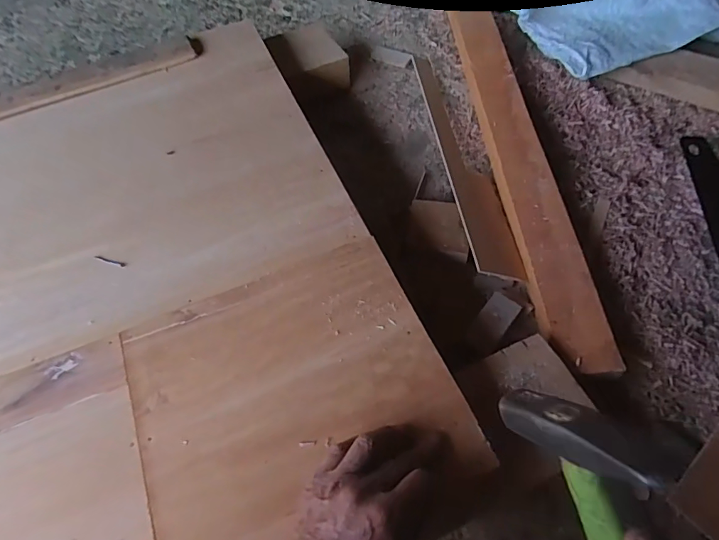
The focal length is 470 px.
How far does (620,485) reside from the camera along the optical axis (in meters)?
0.459

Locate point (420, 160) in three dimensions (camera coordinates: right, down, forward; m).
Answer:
(0.091, -0.161, 0.697)

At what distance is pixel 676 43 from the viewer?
0.736 m

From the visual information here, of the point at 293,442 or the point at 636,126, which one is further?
the point at 636,126

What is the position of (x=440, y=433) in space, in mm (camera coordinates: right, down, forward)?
(69, 139, 400)

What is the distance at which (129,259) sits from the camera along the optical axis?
1.697 feet

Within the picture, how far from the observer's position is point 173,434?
0.417 m

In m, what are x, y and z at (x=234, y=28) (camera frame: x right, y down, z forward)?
(-0.197, -0.381, 0.744)

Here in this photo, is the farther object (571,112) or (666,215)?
(571,112)

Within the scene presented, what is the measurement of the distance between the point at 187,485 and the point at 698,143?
2.339ft

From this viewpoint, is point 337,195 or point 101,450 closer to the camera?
point 101,450

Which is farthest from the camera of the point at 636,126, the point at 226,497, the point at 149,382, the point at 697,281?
the point at 636,126

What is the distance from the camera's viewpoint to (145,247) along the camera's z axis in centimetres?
52.2

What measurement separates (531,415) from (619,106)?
67.0 cm

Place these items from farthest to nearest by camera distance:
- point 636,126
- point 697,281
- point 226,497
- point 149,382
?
point 636,126 → point 697,281 → point 149,382 → point 226,497

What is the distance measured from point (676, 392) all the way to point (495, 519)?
0.235 meters

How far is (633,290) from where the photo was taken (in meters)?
0.554

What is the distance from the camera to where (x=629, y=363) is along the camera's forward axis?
1.669 feet

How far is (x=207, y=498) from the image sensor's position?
1.277 ft

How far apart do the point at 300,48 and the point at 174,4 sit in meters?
0.397

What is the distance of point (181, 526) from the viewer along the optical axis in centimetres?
38.0

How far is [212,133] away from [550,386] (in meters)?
0.505

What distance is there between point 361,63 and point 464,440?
26.20 inches
